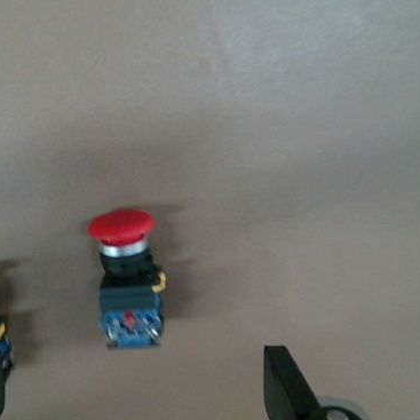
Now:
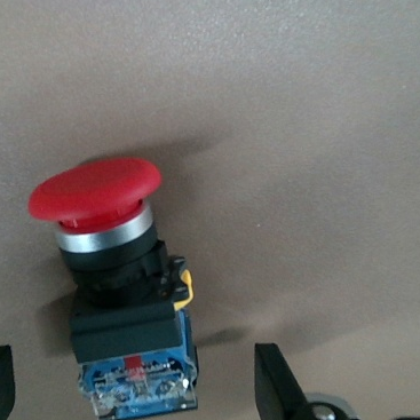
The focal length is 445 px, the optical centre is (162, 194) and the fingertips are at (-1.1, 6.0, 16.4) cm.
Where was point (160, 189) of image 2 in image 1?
[154, 228]
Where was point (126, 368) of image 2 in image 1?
[124, 317]
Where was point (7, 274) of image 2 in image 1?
[67, 262]
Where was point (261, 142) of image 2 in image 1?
[210, 207]
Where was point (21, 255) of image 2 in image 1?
[76, 253]
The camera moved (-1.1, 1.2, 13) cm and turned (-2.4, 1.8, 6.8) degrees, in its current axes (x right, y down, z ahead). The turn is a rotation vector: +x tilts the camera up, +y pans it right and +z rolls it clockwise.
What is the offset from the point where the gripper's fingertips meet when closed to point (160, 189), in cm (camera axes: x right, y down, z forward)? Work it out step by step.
In image 1: (154, 228)
Lens distortion: small
With the camera's turn undone = (154, 228) rotated by (2.4, -1.8, -6.8) degrees = (143, 211)
Parallax in y = 211 - 189 = 22 px
Pixels from centre = 211 - 194 = 17 px
Depth = (focal length * move down - pixels from centre * move ahead) / parallax = (445 * 1.2 - 17 * 13) / 22 = (534 - 221) / 22 = 313 / 22 = 14.2 cm
Right of the camera = (x - centre x) * depth / focal length = (160 - 162) * 14.2 / 445 = -0.1 cm
Down from the camera = (y - centre y) * depth / focal length = (189 - 194) * 14.2 / 445 = -0.2 cm
Offset = (right, down, depth) - fingertips = (-0.1, -0.2, 14.2) - (-1.1, 6.0, 16.4) = (1.0, -6.2, -2.2) cm
Is that point where the fingertips would close? no
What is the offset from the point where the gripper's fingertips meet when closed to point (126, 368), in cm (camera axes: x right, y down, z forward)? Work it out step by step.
In image 1: (124, 317)
Lens distortion: small
With the camera's turn undone = (124, 317) rotated by (2.4, -1.8, -6.8) degrees = (124, 302)
Parallax in y = 302 - 368 = -66 px
Pixels from centre = 302 - 194 = 108 px
Depth = (focal length * move down - pixels from centre * move ahead) / parallax = (445 * 1.2 - 108 * 13) / (-66) = (534 - 1404) / (-66) = -870 / (-66) = 13.2 cm
Right of the camera = (x - centre x) * depth / focal length = (126 - 162) * 13.2 / 445 = -1.1 cm
Down from the camera = (y - centre y) * depth / focal length = (368 - 194) * 13.2 / 445 = 5.2 cm
Offset = (right, down, depth) - fingertips = (-1.1, 5.2, 13.2) - (-1.1, 6.0, 16.4) = (0.0, -0.8, -3.2) cm
Is that point where the fingertips would close? maybe
